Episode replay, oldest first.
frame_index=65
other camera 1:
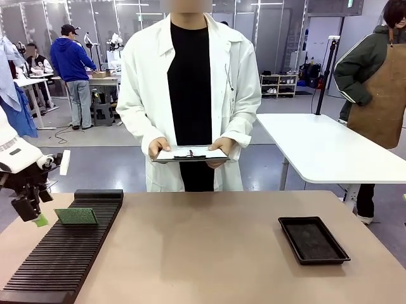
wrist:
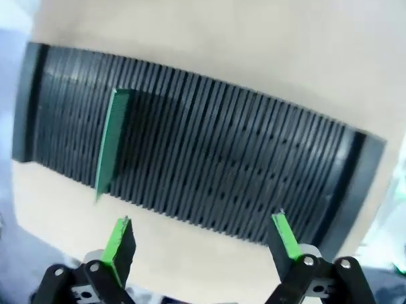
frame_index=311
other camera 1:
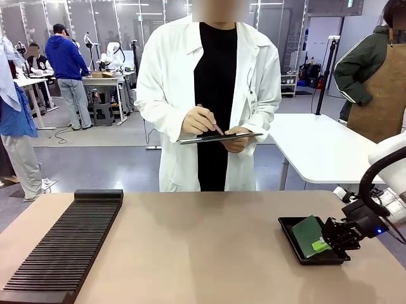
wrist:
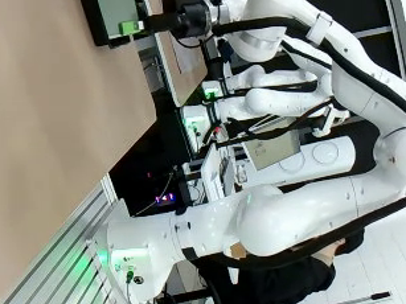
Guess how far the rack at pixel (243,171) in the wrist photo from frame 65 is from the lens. That's 27.6 centimetres.
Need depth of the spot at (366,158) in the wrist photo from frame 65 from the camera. The depth is 22.9 centimetres.
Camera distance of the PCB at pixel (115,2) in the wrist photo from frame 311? Looks like 86.9 centimetres.
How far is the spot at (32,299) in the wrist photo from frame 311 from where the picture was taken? Around 68.8 centimetres.
